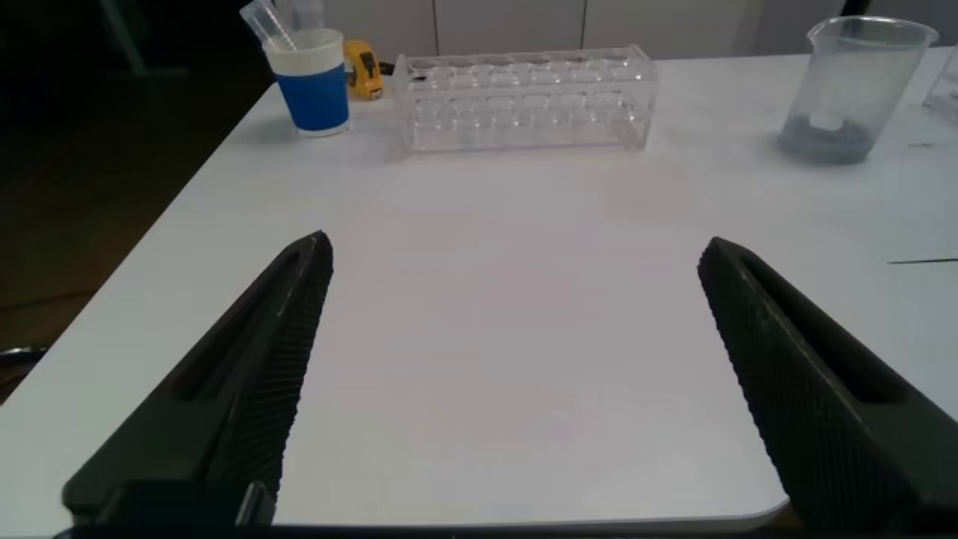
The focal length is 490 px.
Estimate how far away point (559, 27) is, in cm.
127.3
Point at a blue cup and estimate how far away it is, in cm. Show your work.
Location: (307, 68)
Edge pixels: (302, 31), (311, 134)
Apparent span = sqrt((311 - 302)**2 + (134 - 31)**2) = 103 px
Physical span ~ 10.0 cm
Depth = focal length * physical span / apparent span = 490 * 10.0 / 103 = 47.6 cm
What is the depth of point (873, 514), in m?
0.065
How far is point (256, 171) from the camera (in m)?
0.463
